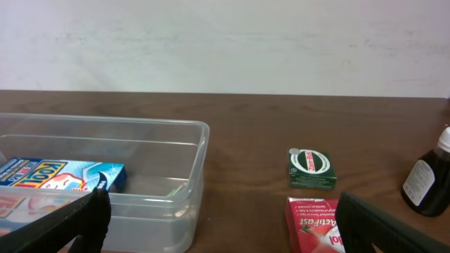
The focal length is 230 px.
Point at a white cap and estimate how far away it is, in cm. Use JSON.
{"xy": [444, 139], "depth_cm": 25.3}
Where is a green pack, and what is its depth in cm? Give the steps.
Location: (311, 171)
Edges: (288, 167), (333, 171)
Size in pixels = √((333 - 288)² + (171 - 167)²) = 45 px
True size ≈ 6.1 cm
Distance = focal length · true size / size in pixels = 230 · 6.1 / 45 = 31.2 cm
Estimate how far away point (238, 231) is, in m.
0.268
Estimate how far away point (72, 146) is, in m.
0.320
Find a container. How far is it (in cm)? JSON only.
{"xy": [158, 146], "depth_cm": 31.2}
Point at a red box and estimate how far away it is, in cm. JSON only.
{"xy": [314, 235], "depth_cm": 22.4}
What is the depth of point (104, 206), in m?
0.091
